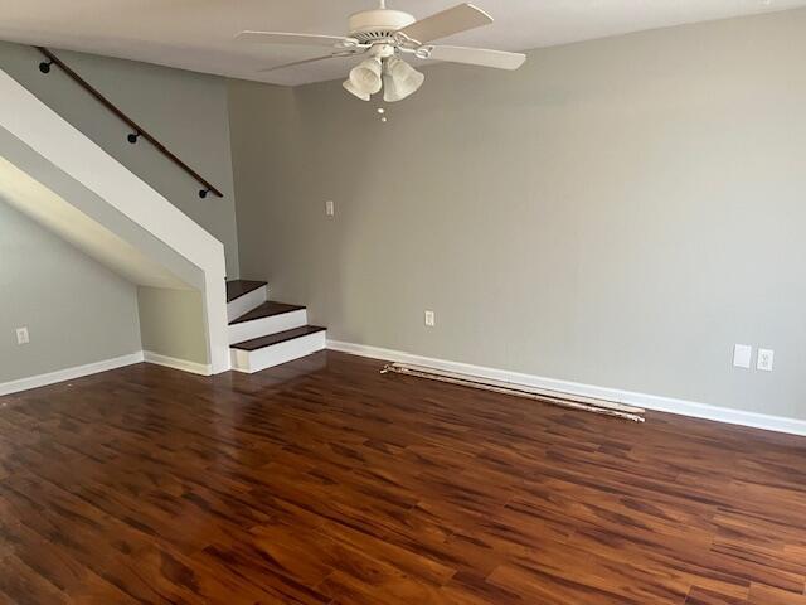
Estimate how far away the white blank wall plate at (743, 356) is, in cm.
334.2
